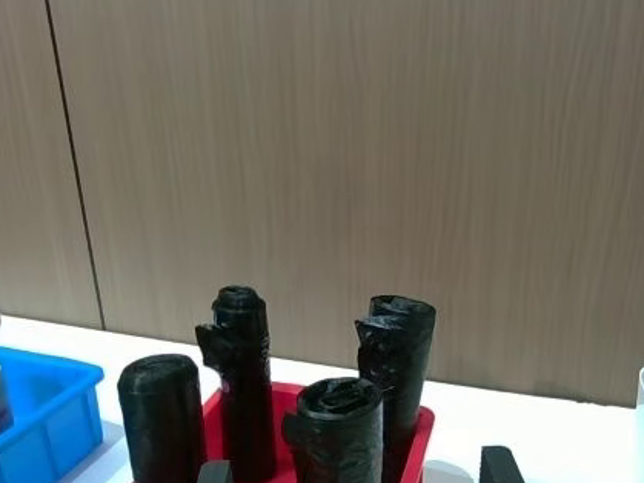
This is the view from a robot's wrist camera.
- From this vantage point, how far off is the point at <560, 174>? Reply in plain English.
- The point at <560, 174> lies at roughly 0.529 m from the camera.
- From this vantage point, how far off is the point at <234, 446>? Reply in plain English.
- The point at <234, 446> lies at roughly 0.466 m from the camera.
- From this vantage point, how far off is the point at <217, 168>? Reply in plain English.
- The point at <217, 168> lies at roughly 0.648 m from the camera.
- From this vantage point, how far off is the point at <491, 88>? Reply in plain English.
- The point at <491, 88> lies at roughly 0.531 m from the camera.
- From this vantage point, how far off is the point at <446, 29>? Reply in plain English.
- The point at <446, 29> lies at roughly 0.530 m from the camera.
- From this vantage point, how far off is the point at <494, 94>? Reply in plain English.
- The point at <494, 94> lies at roughly 0.531 m from the camera.
